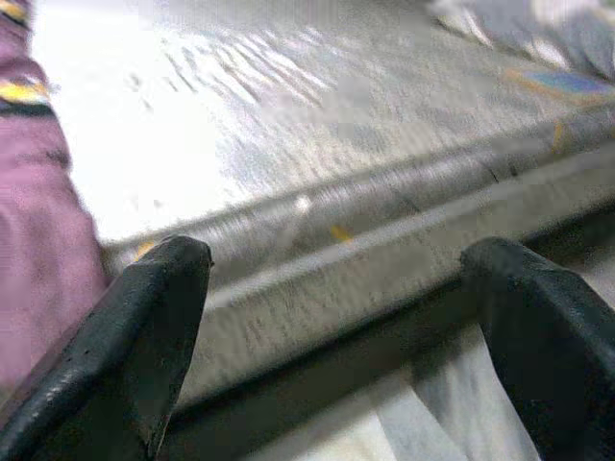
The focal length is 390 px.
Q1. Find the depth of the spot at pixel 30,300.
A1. Depth: 25.5 centimeters.

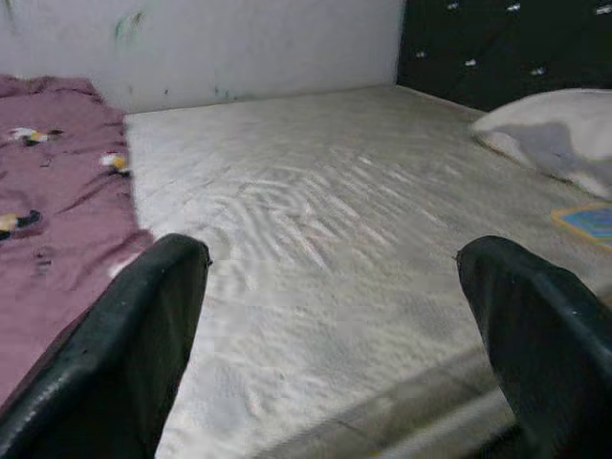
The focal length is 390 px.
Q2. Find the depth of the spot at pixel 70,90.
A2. Depth: 125.1 centimeters.

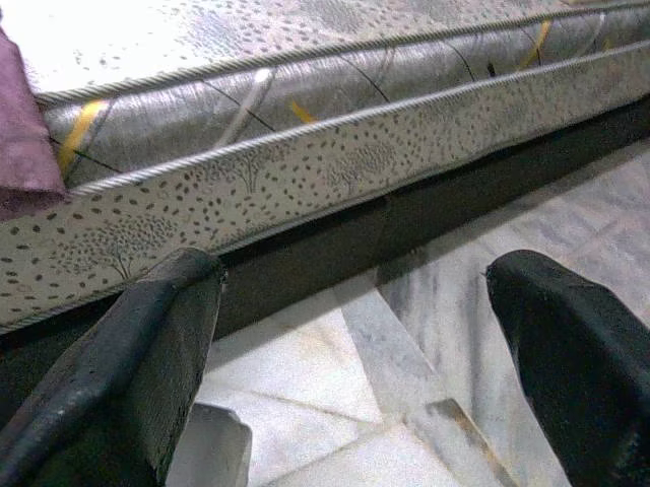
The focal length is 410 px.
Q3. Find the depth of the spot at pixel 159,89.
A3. Depth: 34.6 centimeters.

